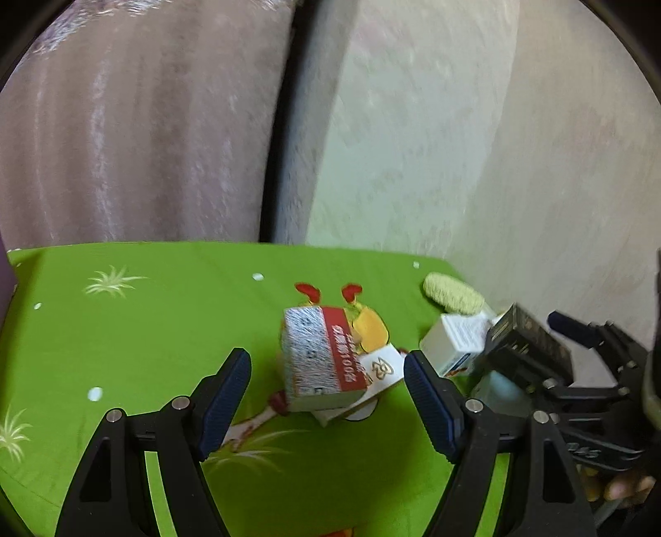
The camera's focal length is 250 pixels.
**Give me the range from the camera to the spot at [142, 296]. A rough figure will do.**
About 19 centimeters

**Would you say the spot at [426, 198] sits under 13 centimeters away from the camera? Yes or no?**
No

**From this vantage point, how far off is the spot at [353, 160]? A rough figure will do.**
About 26 centimeters

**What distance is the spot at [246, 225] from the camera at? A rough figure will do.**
About 47 centimeters

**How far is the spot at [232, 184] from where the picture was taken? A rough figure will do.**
About 42 centimeters

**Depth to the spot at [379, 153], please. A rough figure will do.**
About 26 centimeters

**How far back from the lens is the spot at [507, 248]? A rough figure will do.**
About 27 centimeters

